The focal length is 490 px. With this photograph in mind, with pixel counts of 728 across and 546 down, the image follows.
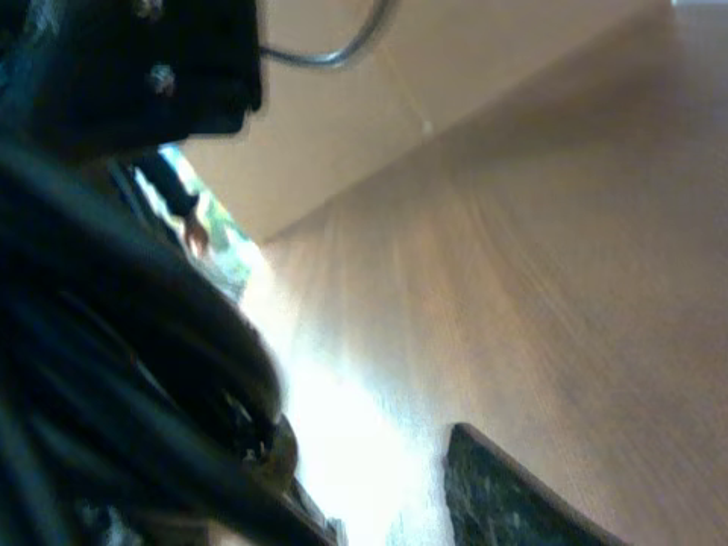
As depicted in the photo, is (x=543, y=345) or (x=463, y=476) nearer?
(x=463, y=476)

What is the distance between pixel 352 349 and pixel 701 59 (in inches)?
19.94

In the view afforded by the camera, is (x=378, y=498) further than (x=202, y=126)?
Yes

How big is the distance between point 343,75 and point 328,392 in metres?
0.588

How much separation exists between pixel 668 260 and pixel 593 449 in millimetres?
163

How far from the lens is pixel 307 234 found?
2.874 ft

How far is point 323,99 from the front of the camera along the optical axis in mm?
862

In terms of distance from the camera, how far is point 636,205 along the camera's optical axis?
440 millimetres

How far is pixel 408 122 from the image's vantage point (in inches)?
35.19

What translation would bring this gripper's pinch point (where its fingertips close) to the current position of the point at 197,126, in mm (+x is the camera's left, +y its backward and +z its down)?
(47, -66, -84)

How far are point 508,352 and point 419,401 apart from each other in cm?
7.8

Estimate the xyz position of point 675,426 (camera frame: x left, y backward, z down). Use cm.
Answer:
(-16.5, -27.5, 8.2)

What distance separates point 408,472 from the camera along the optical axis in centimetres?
34.4

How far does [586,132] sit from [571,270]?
25.4 cm

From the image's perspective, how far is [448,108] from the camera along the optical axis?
2.905ft

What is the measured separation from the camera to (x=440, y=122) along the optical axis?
0.897 metres

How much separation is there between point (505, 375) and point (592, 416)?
7.1cm

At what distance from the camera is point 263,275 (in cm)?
84.1

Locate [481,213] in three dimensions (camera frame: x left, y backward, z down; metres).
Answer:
(-0.133, -0.579, -0.069)

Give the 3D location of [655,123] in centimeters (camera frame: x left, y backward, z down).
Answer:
(-29.6, -52.5, -15.2)

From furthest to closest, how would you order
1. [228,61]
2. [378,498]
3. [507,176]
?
[507,176] → [378,498] → [228,61]

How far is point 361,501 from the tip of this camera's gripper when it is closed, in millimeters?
281

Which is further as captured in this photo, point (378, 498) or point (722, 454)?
point (378, 498)

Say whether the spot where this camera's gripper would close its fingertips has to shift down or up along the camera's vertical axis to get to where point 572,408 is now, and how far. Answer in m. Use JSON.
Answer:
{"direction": "down", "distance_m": 0.050}

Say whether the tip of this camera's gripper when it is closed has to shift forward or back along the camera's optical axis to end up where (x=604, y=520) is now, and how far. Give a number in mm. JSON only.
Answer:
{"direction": "forward", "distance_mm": 162}

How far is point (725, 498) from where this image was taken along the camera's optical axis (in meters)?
0.239

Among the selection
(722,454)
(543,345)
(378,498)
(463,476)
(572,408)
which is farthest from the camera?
(543,345)
